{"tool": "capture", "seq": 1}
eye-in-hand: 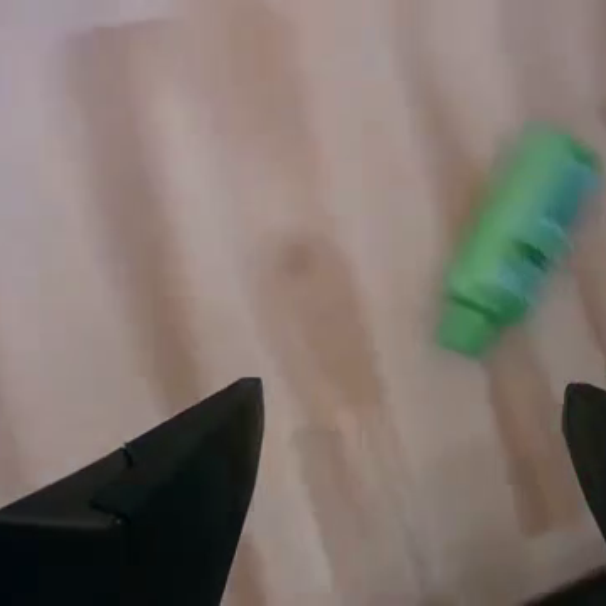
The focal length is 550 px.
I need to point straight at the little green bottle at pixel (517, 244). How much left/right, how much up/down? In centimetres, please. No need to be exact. right by 5 cm, up by 1 cm
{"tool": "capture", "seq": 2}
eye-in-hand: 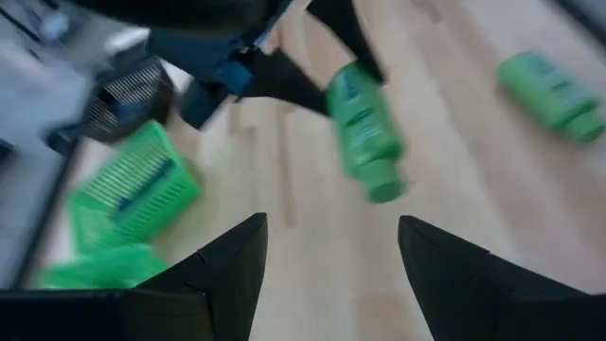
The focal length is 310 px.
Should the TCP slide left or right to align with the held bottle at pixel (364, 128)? right
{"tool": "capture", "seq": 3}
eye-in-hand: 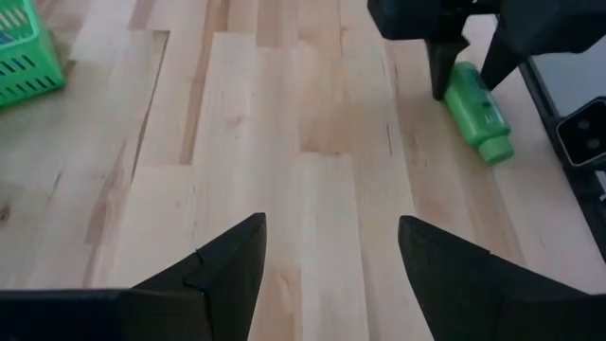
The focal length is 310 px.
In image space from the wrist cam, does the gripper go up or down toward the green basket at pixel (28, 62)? up
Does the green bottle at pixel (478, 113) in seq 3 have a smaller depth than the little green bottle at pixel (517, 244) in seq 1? no
